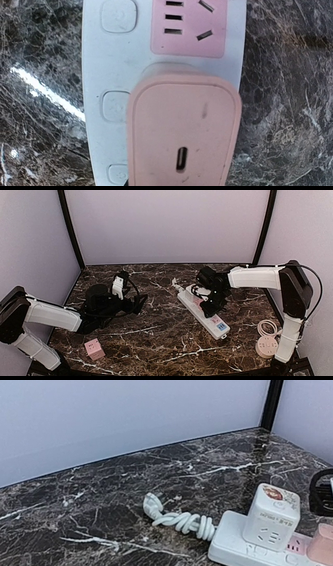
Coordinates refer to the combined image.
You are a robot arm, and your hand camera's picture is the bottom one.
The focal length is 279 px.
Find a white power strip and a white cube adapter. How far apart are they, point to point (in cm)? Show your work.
White power strip: pixel (281, 562), depth ≈ 31.2 cm
White cube adapter: pixel (270, 517), depth ≈ 30.5 cm
Gap across the image ≈ 5.9 cm
Depth gap = 31.2 − 30.5 = 0.7 cm
Distance = √(gap across the image² + depth gap²) = √(5.9² + 0.7²) = 5.9 cm
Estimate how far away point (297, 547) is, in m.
0.335
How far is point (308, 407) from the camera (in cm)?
70.7
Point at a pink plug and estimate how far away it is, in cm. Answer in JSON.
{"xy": [328, 545], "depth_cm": 29.8}
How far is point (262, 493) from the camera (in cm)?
32.1
